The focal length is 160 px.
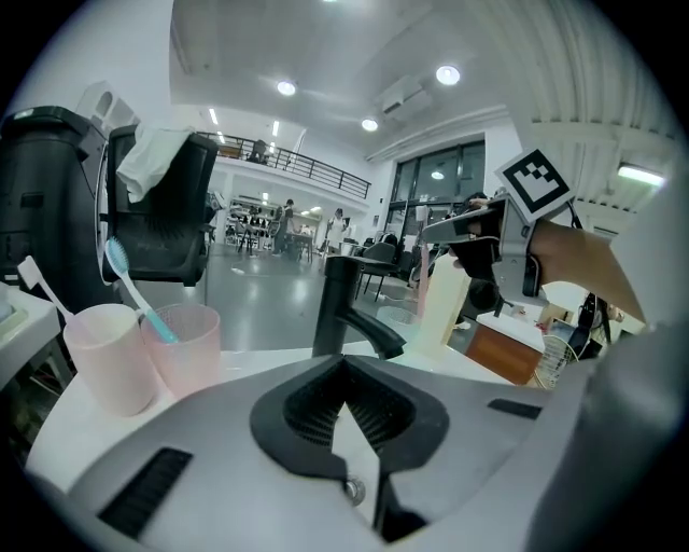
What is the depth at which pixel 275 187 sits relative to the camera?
15.985 feet

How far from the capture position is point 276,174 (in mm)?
4636

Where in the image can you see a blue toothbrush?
[135,292]

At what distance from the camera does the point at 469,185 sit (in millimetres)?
3304

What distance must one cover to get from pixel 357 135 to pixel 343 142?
64.5cm

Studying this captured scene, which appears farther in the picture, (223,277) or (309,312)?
(223,277)

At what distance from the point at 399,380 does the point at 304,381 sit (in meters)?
0.047

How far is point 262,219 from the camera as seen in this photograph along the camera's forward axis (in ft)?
16.003

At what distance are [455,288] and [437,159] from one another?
6.036 m

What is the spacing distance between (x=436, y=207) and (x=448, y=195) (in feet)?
1.608

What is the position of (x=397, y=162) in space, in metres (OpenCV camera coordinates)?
(2.156, -4.379, 5.363)

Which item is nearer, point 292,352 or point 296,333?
point 292,352

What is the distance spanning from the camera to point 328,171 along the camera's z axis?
5462 millimetres

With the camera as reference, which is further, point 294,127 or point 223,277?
point 294,127

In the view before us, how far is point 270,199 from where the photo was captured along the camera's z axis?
196.64 inches

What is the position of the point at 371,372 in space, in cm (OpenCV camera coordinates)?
(1.6, 5.2, 7.9)

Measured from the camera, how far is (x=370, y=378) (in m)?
0.075

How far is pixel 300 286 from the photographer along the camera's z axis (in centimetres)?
236.9
